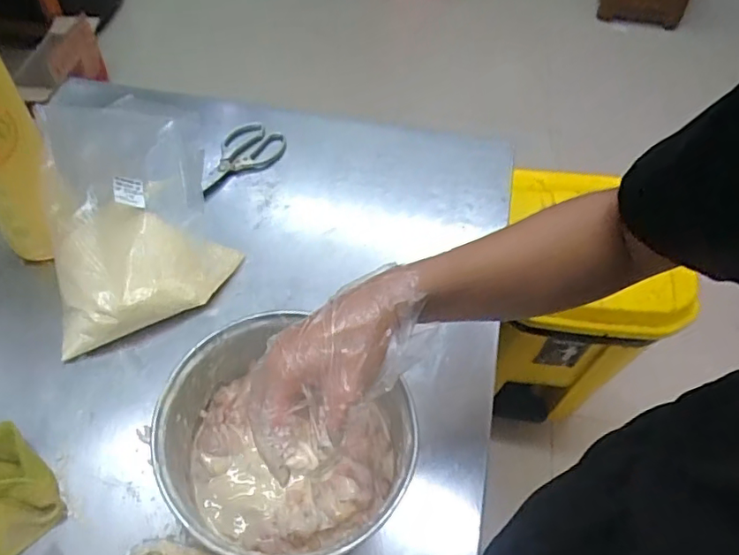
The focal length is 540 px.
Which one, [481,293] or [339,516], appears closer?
[481,293]

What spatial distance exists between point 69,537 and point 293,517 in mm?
232

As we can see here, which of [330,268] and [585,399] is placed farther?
[585,399]

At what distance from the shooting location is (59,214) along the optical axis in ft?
2.04

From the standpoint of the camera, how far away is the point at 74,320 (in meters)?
0.62

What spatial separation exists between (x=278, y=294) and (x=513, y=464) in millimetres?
999

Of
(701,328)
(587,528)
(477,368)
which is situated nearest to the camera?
(587,528)

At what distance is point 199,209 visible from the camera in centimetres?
73.3

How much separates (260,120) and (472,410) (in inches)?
21.34

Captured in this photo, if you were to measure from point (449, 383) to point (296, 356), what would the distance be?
33.6 centimetres

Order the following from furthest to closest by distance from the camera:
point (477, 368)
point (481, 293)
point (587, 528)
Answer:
point (477, 368), point (587, 528), point (481, 293)

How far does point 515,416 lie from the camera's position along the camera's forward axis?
1467mm

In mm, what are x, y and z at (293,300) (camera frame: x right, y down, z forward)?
(-101, 31, 704)

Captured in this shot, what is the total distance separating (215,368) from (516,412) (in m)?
1.11

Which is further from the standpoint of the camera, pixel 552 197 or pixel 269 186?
pixel 552 197

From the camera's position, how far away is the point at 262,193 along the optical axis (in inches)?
31.43

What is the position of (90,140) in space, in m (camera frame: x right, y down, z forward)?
(-0.350, -0.170, 0.660)

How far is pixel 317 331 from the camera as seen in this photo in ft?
1.22

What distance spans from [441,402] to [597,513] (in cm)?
20.8

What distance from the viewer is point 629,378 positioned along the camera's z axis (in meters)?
1.39

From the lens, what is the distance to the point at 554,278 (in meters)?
0.45

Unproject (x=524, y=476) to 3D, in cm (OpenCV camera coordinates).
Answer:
(39.3, 51.8, 142.8)

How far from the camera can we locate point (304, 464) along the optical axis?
37.2cm
